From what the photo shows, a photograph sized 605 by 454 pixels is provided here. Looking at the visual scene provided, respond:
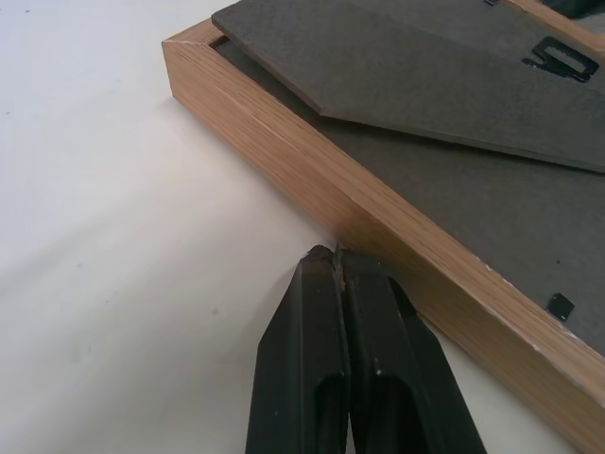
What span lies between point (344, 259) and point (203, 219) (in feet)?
0.151

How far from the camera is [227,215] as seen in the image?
4.28 inches

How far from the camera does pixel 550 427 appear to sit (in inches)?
3.69

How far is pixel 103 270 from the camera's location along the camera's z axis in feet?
0.314

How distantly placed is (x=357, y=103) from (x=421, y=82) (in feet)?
0.082

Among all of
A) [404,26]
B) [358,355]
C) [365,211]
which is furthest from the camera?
[404,26]

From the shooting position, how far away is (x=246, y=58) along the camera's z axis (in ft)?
0.348

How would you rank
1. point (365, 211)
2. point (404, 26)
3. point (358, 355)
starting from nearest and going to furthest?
point (358, 355) < point (365, 211) < point (404, 26)

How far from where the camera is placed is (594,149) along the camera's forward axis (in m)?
0.113

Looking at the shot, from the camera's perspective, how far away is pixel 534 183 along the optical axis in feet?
0.353

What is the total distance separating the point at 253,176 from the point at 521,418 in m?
0.100

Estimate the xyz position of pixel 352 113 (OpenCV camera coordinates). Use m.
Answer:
(0.012, -0.029, 0.093)

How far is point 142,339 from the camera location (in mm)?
89

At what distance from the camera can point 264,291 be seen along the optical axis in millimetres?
99

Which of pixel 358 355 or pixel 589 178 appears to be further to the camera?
pixel 589 178

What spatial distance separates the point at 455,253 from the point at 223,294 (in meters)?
0.057

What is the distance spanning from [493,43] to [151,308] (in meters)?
0.158

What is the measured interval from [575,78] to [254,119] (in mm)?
136

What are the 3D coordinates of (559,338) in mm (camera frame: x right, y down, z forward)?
(55, 23, 78)

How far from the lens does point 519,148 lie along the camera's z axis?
10.6cm

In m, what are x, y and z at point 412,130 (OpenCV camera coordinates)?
(0.028, -0.025, 0.096)

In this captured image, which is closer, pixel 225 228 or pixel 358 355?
pixel 358 355

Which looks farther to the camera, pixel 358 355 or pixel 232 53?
pixel 232 53
